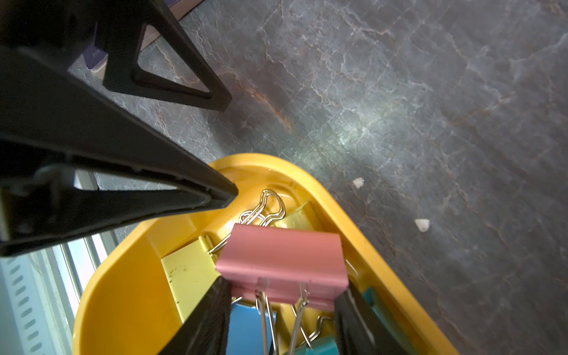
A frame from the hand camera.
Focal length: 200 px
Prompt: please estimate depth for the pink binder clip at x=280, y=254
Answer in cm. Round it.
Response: 8 cm.

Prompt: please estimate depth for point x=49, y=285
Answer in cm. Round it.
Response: 20 cm.

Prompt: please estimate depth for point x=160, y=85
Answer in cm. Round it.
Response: 14 cm.

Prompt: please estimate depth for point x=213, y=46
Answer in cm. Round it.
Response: 18 cm.

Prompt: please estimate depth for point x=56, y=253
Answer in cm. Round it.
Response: 20 cm.

